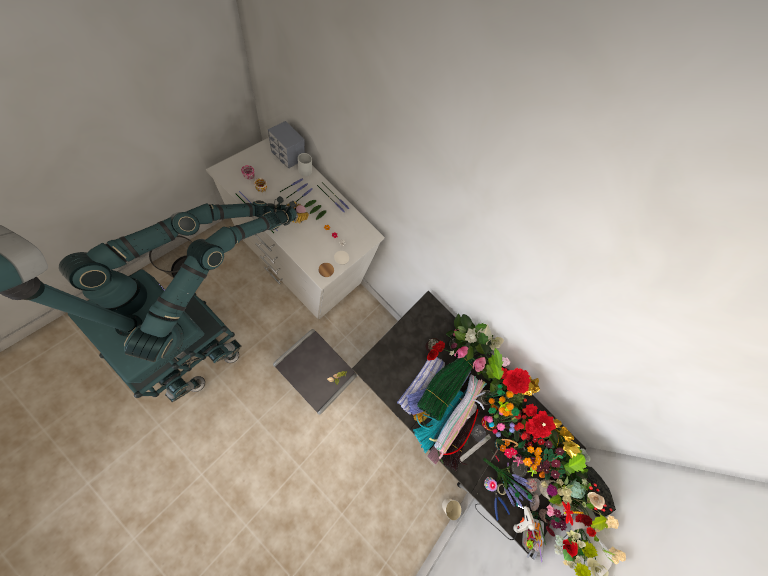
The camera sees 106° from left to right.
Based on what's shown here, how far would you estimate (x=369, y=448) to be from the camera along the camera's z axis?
201.0cm

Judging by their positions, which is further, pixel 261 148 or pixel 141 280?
pixel 261 148

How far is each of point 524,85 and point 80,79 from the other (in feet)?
5.182

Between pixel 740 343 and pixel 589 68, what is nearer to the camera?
pixel 589 68

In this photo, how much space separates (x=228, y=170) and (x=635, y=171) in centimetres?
172.2

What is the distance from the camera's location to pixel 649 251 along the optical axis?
786mm

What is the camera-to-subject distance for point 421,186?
1.223m

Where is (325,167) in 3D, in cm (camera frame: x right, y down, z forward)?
(-33.4, -68.8, 165.2)

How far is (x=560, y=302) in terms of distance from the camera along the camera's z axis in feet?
3.635

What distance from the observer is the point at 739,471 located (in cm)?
103.9

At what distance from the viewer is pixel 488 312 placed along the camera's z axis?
1465 millimetres

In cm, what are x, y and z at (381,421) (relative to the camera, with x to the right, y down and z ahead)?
(-1.8, 96.2, 208.5)

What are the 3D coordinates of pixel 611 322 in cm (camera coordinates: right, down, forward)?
(79.4, 12.0, 101.0)

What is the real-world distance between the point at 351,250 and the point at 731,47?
1.350 m

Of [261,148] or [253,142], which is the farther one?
[253,142]

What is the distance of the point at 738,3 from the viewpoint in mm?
468

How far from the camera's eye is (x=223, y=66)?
1.445 meters

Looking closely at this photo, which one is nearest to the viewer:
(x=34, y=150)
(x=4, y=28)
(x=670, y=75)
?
(x=670, y=75)

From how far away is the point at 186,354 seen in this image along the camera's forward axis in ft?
4.921

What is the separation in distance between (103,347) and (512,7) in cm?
170.7

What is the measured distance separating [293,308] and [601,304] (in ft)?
6.150

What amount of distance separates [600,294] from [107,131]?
211.0 centimetres

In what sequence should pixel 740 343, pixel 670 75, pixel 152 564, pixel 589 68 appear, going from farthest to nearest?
pixel 152 564, pixel 740 343, pixel 589 68, pixel 670 75
